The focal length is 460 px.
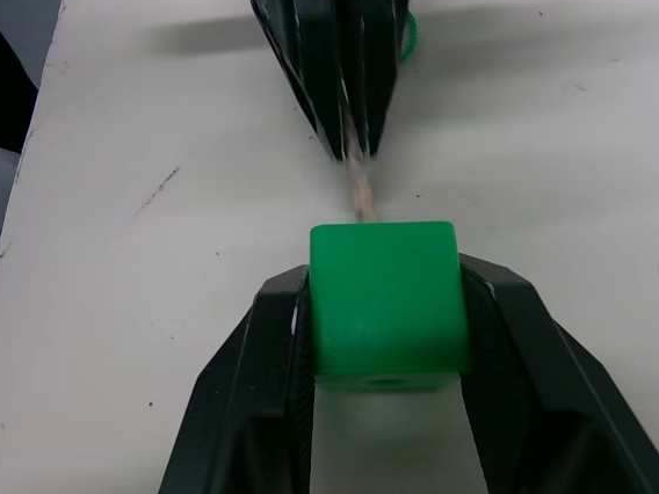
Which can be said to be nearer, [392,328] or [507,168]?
[392,328]

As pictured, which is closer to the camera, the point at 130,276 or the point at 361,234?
the point at 361,234

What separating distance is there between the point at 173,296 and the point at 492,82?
0.109 meters

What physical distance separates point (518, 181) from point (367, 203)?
0.041m

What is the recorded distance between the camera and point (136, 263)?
0.116m

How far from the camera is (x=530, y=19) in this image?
146 mm

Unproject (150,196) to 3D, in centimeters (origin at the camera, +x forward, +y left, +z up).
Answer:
(12.4, 4.9, 1.4)

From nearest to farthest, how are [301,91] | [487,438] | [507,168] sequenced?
[487,438] < [301,91] < [507,168]

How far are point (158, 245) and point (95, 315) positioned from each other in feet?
0.073

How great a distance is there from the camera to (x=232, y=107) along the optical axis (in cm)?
13.6

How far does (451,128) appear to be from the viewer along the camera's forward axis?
12.7 cm

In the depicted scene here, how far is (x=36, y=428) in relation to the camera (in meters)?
0.100

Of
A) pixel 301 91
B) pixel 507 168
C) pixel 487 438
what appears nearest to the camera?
pixel 487 438

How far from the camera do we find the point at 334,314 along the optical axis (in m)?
0.079

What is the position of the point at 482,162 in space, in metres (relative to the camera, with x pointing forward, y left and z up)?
(0.122, -0.041, 0.023)

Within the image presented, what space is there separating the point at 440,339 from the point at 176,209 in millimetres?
79

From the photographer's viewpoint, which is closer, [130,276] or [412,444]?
[412,444]

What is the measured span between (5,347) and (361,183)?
94mm

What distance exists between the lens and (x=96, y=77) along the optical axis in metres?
0.146

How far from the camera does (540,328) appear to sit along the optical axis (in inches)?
2.57

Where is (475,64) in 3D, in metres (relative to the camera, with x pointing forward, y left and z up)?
(0.138, -0.045, 0.056)

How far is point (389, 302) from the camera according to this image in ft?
0.260

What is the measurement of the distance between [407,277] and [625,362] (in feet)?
0.190
